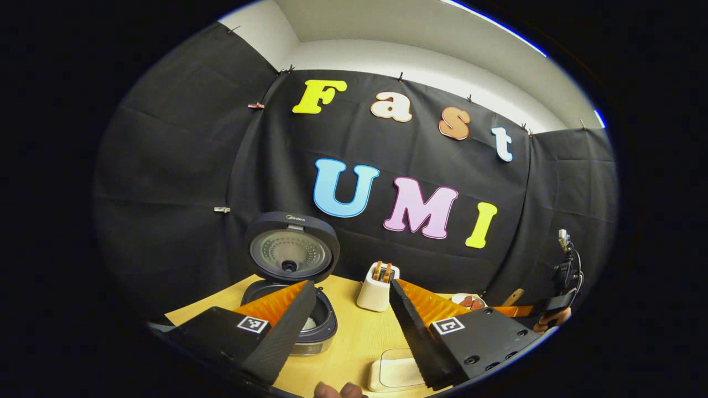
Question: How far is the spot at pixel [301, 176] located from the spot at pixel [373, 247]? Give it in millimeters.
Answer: Approx. 583 millimetres.

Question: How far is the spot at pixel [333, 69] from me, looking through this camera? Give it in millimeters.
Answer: Approx. 921 millimetres.

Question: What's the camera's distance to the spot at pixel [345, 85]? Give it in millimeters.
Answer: Approx. 907 millimetres.

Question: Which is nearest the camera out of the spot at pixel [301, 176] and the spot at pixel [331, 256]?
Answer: The spot at pixel [331, 256].

